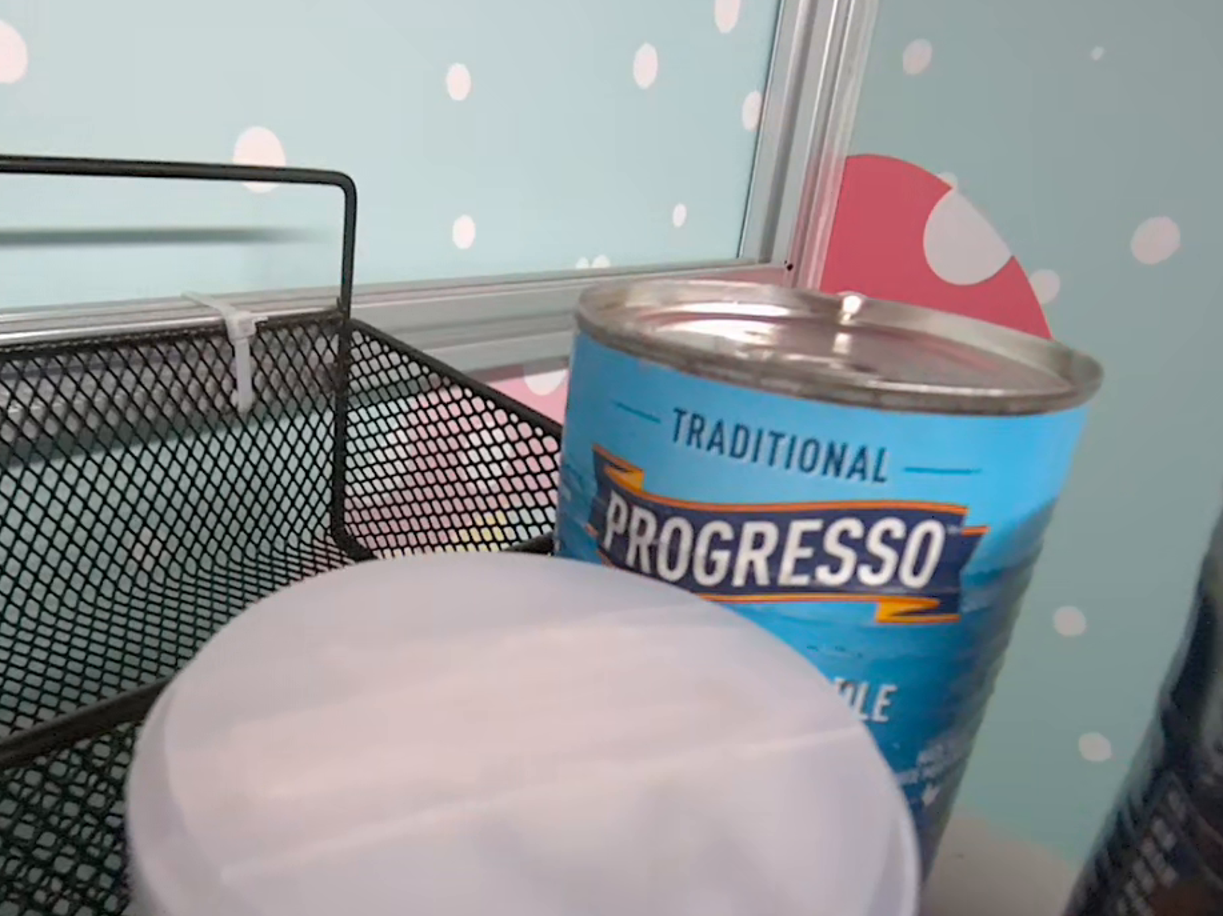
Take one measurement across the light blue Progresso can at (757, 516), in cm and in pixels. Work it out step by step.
Real size: about 7.4 cm
Opposite edges: (565, 449), (1017, 607)
Apparent size = sqrt((1017 - 565)^2 + (607 - 449)^2) = 479 px
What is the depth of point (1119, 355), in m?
0.426
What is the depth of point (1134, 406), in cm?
42.6
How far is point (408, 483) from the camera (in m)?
0.312
